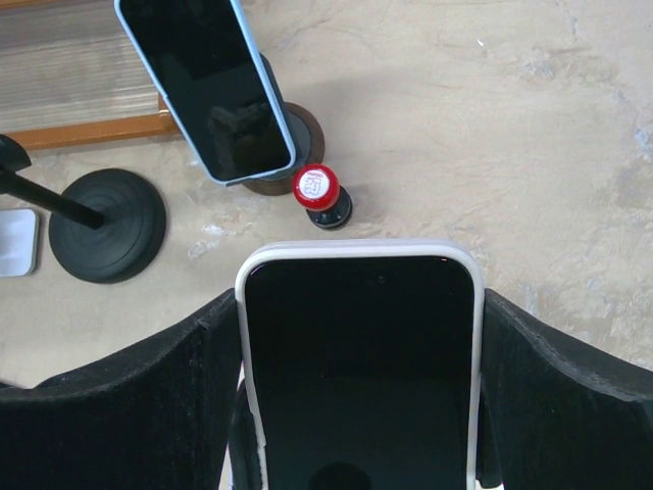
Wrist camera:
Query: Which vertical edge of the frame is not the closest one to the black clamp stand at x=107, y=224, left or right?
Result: Right
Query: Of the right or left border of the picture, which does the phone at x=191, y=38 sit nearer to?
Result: Left
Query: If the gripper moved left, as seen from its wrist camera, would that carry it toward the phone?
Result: Yes
